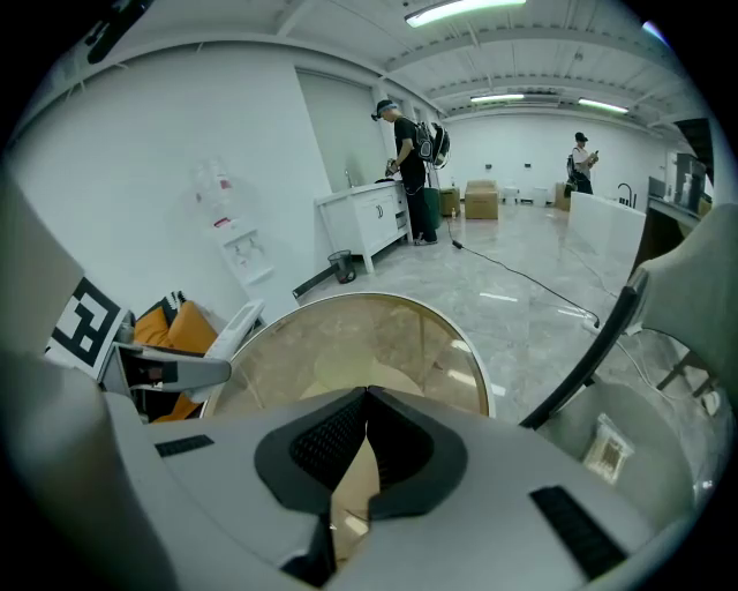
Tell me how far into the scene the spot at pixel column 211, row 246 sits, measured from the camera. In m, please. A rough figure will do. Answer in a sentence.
The range from the camera to the spot at pixel column 211, row 246 is 1.01 m.
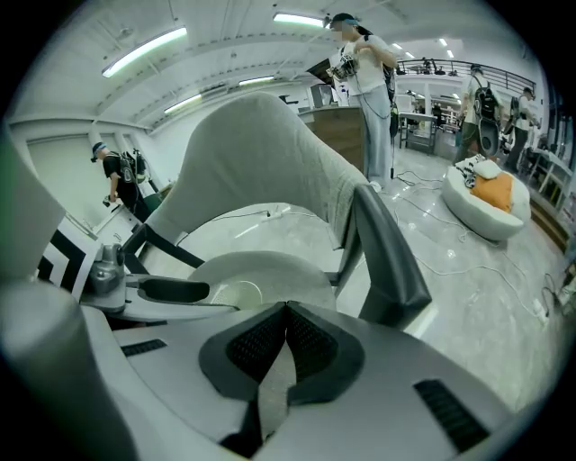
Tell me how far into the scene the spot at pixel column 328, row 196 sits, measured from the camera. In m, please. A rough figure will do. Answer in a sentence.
The range from the camera to the spot at pixel column 328, row 196 is 0.19 m.
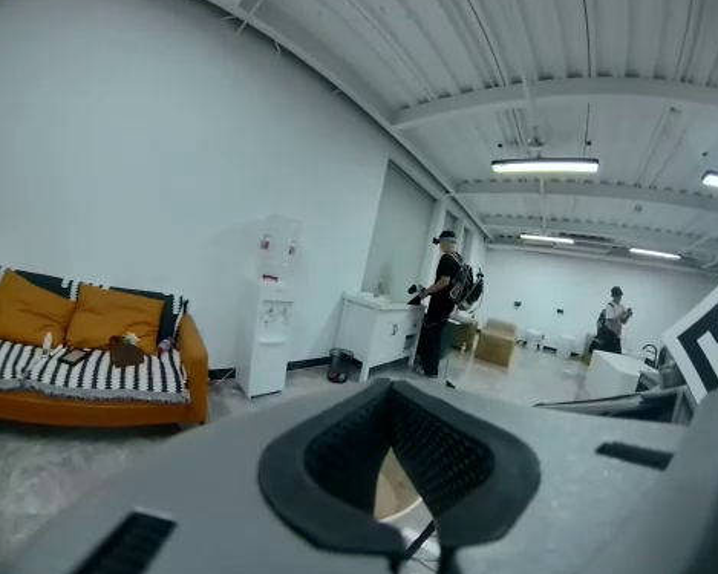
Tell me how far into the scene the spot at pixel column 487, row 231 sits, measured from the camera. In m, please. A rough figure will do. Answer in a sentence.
The range from the camera to the spot at pixel column 487, row 231 is 4.97 m.
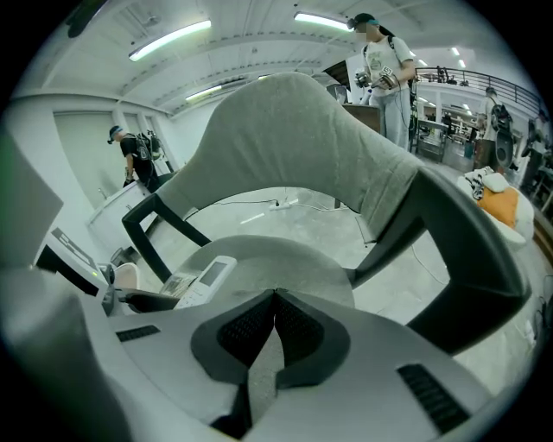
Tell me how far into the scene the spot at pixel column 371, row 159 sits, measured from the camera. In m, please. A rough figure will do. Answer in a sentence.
The range from the camera to the spot at pixel column 371, row 159 is 0.13 m.
